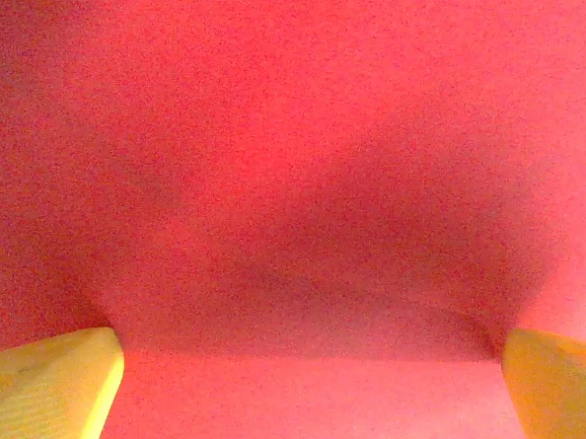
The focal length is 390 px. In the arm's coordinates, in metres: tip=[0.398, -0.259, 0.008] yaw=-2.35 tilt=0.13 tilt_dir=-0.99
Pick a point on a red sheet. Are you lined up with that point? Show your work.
Red sheet: at (313, 180)
Where the gripper would land: (309, 344)
Offset right in the image ~ 0.001 m
Offset up in the image ~ 0.042 m
Image right, in the arm's axes = (cos(yaw), sin(yaw)) = (cos(-2.35), sin(-2.35)) = (-0.703, -0.711)
Image up, in the arm's axes = (-sin(yaw), cos(yaw)) = (0.711, -0.703)
Move = offset right * image right + offset up * image up = 0.001 * (-0.703, -0.711) + 0.042 * (0.711, -0.703) = (0.029, -0.030) m
New position = tip + move = (0.398, -0.259) + (0.029, -0.030) = (0.427, -0.289) m
Length of the move = sqrt(0.029**2 + (-0.030)**2) = 0.042 m
Lined up (within 0.02 m)? 0.042 >= 0.02, so no
